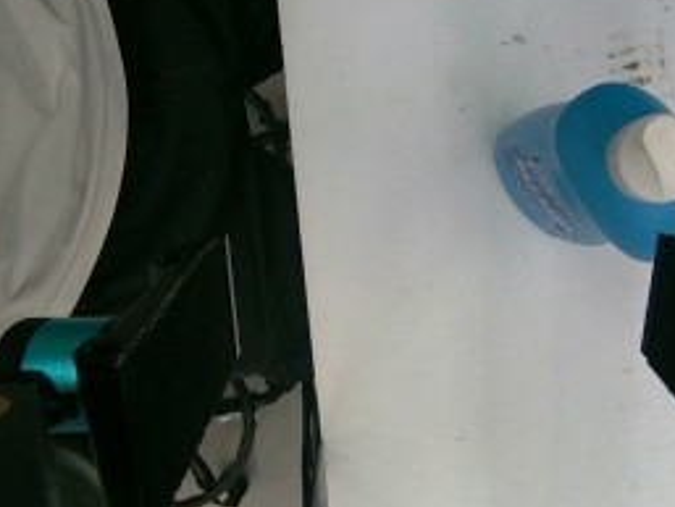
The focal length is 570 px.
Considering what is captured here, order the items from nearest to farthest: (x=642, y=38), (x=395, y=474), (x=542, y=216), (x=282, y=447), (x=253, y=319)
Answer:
(x=542, y=216)
(x=642, y=38)
(x=395, y=474)
(x=253, y=319)
(x=282, y=447)

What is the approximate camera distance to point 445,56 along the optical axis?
384mm

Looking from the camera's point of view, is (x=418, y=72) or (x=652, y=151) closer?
(x=652, y=151)

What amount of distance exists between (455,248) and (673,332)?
0.300 m

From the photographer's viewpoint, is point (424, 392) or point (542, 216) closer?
point (542, 216)

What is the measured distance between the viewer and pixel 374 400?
417 millimetres

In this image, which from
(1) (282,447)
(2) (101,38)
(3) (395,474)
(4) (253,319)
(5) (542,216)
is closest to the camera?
(5) (542,216)

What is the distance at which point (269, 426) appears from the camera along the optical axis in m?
1.195

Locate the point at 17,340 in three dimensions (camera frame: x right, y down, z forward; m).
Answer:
(-0.042, 0.011, 0.078)

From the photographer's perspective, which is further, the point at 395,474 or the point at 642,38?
the point at 395,474

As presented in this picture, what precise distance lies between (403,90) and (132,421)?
35.3cm

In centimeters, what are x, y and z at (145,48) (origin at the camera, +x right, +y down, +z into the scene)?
(-13.5, -14.5, 40.9)

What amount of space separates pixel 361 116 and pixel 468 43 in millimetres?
89

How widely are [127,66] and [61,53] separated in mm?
67

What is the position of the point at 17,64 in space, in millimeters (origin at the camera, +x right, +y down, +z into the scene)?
(-178, -106, 327)

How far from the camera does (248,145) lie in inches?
17.71

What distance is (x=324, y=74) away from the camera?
1.296 ft

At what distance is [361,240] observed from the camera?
1.329 ft

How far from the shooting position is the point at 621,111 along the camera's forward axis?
0.220 m

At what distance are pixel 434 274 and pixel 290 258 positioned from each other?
0.119 meters

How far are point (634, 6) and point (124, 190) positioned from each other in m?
0.377

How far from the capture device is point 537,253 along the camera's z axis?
0.393m

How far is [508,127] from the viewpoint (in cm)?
35.5
